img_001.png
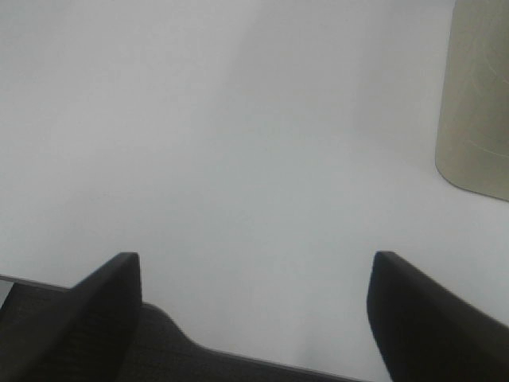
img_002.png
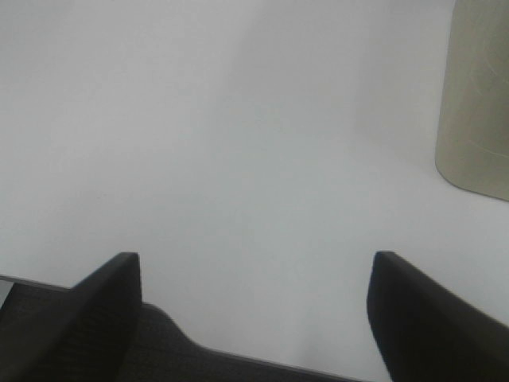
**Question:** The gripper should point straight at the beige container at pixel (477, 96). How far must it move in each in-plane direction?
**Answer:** right 180 mm; up 19 mm

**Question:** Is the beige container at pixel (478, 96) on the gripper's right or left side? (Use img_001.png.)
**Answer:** right

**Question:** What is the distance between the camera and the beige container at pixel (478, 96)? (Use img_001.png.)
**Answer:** 315 mm

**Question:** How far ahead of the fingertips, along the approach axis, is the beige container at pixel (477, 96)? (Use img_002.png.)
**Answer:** 213 mm

